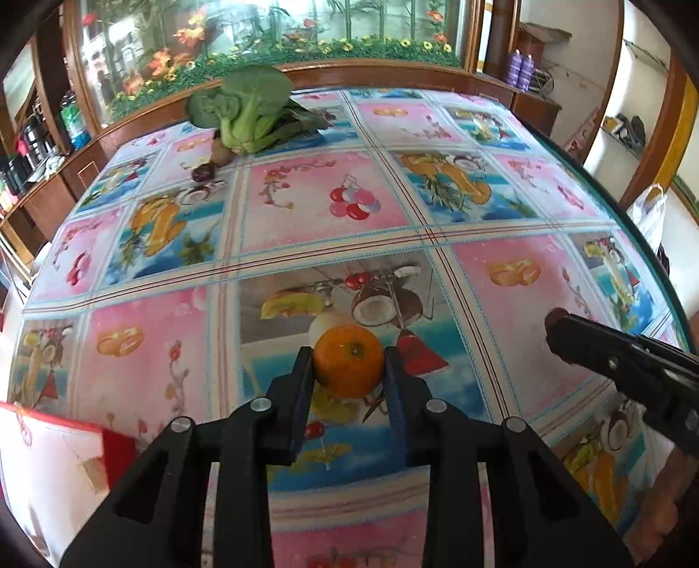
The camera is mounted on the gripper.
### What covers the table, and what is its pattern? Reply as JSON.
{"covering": "tablecloth", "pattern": "squares with printed pictures, divided by striped bands"}

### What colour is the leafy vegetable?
The leafy vegetable is green.

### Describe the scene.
A black two-fingered gripper is around a small round citrus fruit on a table with a colourful printed cloth. A leafy vegetable and a few small dark items lie towards the far end. Behind the table are wood-framed furniture and a glass panel decorated with flowers.

### How far from the camera would you say the round orange tangerine located at (349, 366) is?
Approximately 10.6 cm.

### Is the spot at pixel (416, 428) farther from the camera than the spot at pixel (148, 242)?
No.

